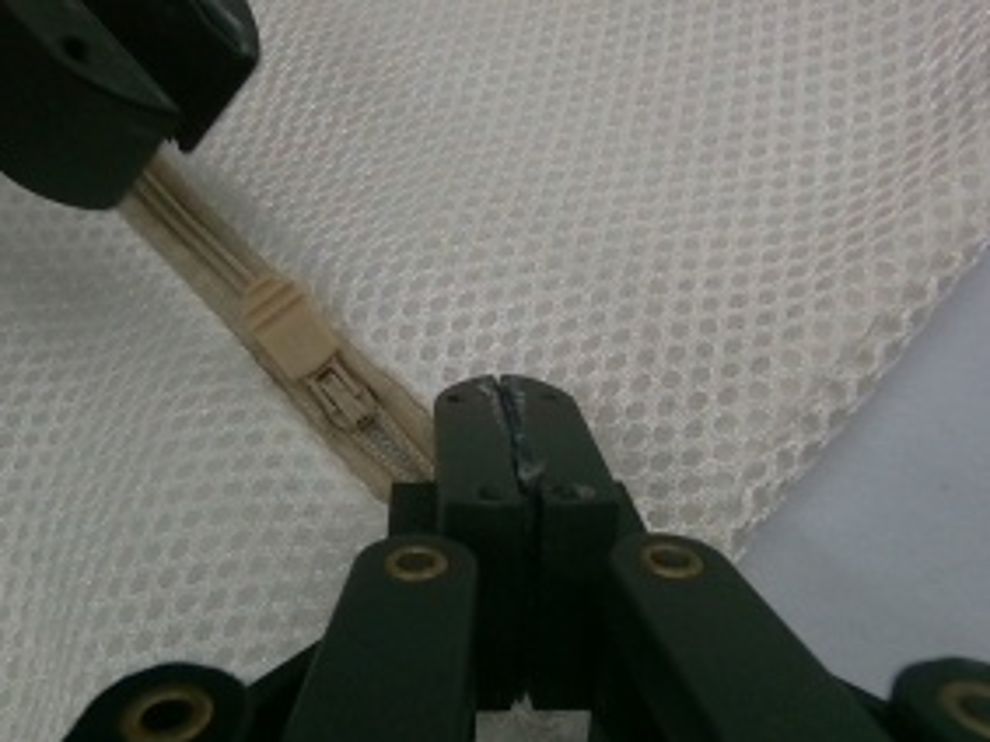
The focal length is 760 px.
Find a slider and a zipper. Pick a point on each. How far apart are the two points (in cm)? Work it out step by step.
Slider: pixel (285, 323), depth ≈ 10.6 cm
Zipper: pixel (362, 411), depth ≈ 10.0 cm
Gap in the image plane ≈ 1.7 cm
Depth gap = 10.6 - 10.0 = 0.6 cm
Distance = √(gap in the image plane² + depth gap²) = √(1.7² + 0.6²) = 1.8 cm
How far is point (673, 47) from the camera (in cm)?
14.1
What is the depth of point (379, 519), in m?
0.09
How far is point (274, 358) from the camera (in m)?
0.10
